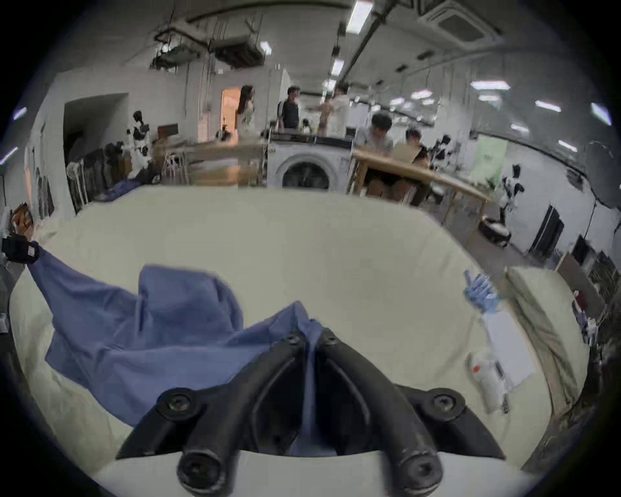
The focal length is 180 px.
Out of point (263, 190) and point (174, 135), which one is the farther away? point (174, 135)
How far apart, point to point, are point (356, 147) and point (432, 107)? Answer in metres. approx. 6.709 m
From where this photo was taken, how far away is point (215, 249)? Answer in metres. approx. 0.404 m
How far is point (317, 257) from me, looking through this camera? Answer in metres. approx. 0.429 m
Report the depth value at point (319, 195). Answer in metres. approx. 0.819 m
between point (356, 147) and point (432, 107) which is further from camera point (432, 107)
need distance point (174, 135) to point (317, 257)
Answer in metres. approx. 5.957 m
